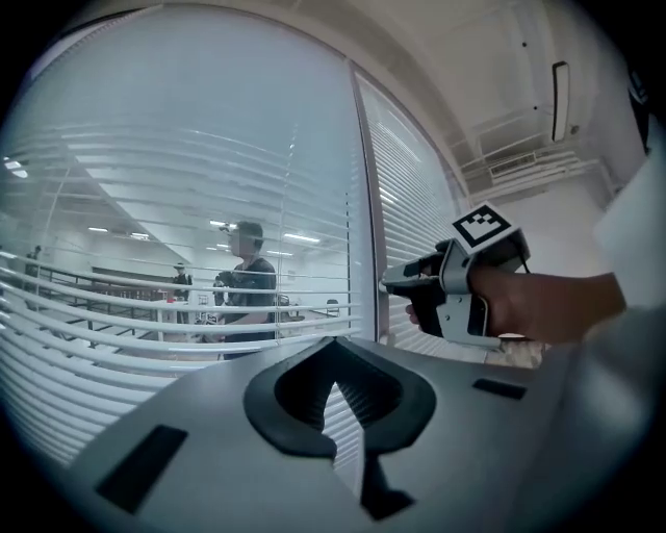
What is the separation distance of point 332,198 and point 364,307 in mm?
190

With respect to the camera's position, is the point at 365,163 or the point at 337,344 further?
the point at 365,163

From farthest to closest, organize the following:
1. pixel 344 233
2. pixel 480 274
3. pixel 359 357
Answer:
1. pixel 344 233
2. pixel 480 274
3. pixel 359 357

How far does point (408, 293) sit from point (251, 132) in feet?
1.082

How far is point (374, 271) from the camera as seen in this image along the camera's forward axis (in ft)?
0.882

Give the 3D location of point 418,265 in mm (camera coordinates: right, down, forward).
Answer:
(106, 1, 181)

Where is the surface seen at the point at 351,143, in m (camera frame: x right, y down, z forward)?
(0.039, -0.271, 0.295)

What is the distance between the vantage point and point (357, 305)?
24.7 centimetres

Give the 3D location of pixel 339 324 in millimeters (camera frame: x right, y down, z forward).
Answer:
(9, 88, 226)

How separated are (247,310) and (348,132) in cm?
40.2

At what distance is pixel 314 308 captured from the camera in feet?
0.686

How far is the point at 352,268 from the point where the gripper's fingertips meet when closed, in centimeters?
15.3

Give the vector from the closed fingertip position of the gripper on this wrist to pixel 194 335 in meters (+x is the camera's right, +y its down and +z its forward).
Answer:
(-0.153, 0.020, 0.013)

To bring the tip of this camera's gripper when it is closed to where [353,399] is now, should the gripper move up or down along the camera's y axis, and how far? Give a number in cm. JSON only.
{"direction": "down", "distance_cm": 3.4}

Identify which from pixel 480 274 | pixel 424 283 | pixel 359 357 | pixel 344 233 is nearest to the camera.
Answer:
pixel 359 357

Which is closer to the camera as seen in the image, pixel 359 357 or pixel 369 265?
pixel 359 357

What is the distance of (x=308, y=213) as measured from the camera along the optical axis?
0.225 metres

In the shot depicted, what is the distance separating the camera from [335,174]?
0.846 ft

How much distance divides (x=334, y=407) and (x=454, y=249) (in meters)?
0.264

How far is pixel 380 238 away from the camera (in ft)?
0.936

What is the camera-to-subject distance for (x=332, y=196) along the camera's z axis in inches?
9.85

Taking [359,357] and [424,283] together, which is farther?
[424,283]

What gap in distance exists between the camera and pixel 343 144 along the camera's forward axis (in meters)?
0.281

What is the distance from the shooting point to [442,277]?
14.2 centimetres

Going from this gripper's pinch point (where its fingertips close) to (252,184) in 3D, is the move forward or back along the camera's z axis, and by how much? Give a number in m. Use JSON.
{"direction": "forward", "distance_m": 0.071}

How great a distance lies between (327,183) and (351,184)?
54mm

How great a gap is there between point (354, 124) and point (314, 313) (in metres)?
0.444
